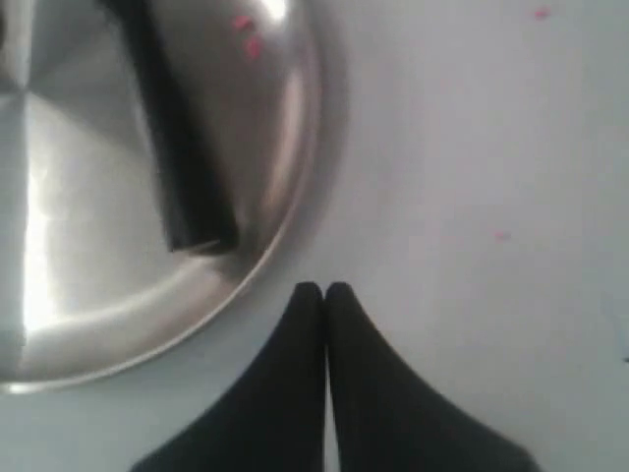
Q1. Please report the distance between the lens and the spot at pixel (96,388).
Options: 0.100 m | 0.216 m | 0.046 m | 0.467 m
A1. 0.216 m

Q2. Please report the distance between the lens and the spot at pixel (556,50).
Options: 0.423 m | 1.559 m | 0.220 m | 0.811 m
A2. 0.220 m

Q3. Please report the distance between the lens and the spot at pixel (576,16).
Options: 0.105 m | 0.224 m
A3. 0.224 m

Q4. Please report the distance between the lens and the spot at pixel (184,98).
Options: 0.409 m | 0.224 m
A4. 0.224 m

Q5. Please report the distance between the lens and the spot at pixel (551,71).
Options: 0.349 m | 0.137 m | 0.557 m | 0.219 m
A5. 0.219 m

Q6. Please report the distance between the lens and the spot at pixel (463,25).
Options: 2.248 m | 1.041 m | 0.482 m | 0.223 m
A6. 0.223 m

